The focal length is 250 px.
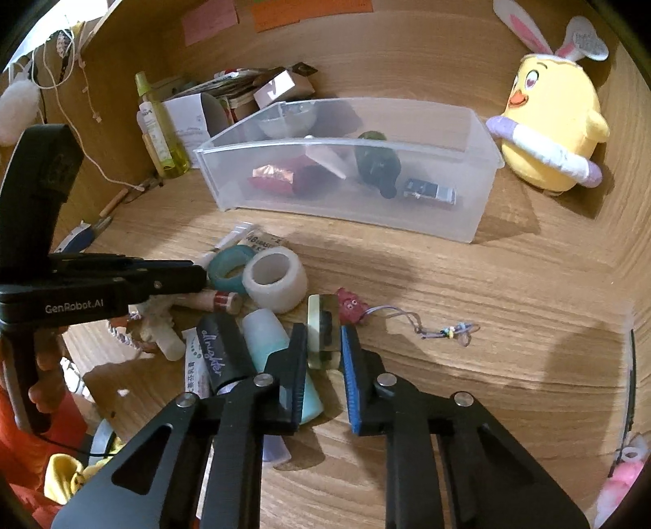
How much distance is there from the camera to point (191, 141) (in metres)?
0.35

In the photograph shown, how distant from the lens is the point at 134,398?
0.12 meters

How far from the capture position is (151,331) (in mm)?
141

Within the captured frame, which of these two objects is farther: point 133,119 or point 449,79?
point 133,119

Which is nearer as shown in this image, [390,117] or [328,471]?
[328,471]

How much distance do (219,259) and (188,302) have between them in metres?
0.04

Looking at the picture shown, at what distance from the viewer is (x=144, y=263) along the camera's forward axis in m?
0.14

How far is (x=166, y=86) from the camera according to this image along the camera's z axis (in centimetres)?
34.1

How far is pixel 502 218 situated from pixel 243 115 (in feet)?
1.27

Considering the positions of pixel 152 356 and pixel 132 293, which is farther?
pixel 152 356

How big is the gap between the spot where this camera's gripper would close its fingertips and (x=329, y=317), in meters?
0.01

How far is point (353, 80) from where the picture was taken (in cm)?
31.8

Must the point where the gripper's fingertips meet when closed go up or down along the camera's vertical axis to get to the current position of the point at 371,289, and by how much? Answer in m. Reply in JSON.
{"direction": "up", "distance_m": 0.024}

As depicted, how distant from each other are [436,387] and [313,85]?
0.45m

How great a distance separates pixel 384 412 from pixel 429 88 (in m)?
0.41

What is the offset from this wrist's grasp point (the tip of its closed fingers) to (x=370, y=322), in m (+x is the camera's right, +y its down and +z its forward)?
(0.029, -0.005, 0.017)

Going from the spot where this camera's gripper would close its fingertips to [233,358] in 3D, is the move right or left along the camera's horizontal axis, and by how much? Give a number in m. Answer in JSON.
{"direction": "left", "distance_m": 0.046}

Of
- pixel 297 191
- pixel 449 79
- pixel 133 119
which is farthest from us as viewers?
pixel 133 119

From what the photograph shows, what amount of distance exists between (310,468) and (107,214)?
0.55m

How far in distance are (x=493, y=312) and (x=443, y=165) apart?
0.328 ft

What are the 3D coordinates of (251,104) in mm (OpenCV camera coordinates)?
(-113, -269, 333)

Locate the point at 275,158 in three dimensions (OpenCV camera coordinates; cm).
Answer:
(-3.6, -8.9, 18.4)

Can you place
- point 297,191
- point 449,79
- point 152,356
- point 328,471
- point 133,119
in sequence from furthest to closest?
point 133,119 → point 449,79 → point 297,191 → point 152,356 → point 328,471

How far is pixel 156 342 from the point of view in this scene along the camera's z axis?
15.4 cm

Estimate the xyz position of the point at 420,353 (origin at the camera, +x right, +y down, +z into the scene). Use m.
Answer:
(0.056, 0.047, 0.127)

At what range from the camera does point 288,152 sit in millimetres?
175

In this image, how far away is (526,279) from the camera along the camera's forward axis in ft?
0.46
